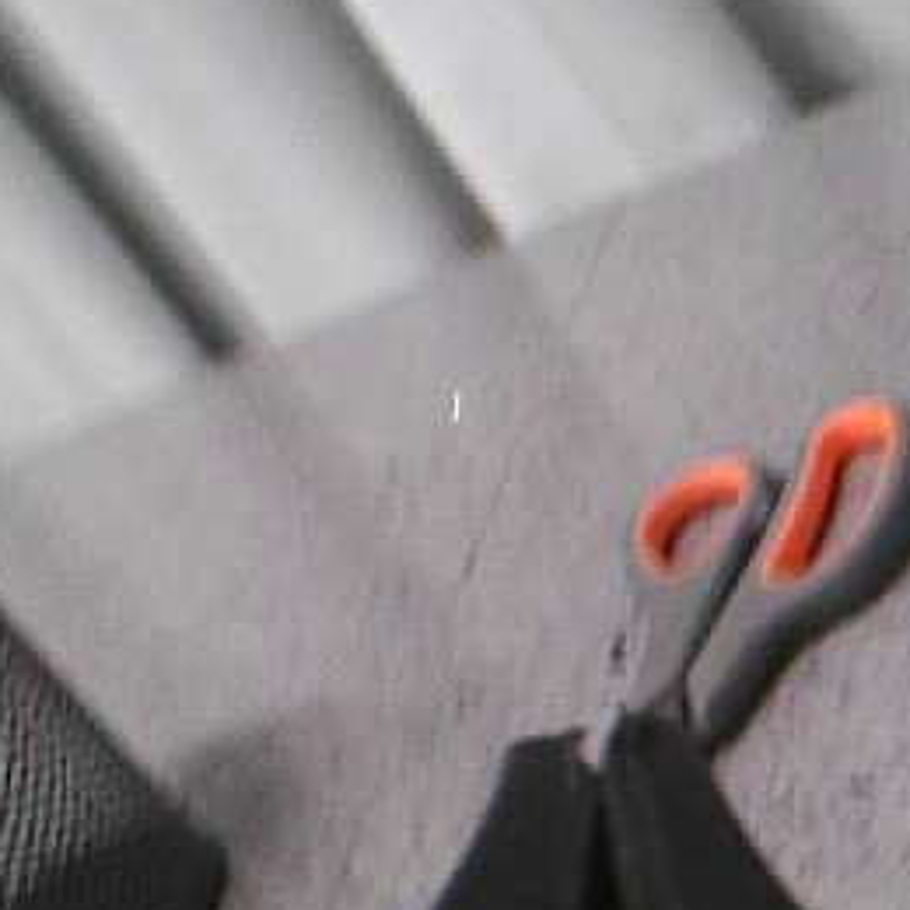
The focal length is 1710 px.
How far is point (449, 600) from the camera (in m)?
0.45
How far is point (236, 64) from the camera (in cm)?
67.9
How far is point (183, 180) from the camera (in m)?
0.70
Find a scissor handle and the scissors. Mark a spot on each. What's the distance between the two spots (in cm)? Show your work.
Scissor handle: at (827, 558), depth ≈ 37.4 cm
Scissors: at (750, 575), depth ≈ 36.3 cm
Gap across the image ≈ 1.8 cm
Depth gap = 37.4 - 36.3 = 1.1 cm
Straight-line distance = sqrt(gap across the image^2 + depth gap^2) = sqrt(1.8^2 + 1.1^2) = 2.1 cm
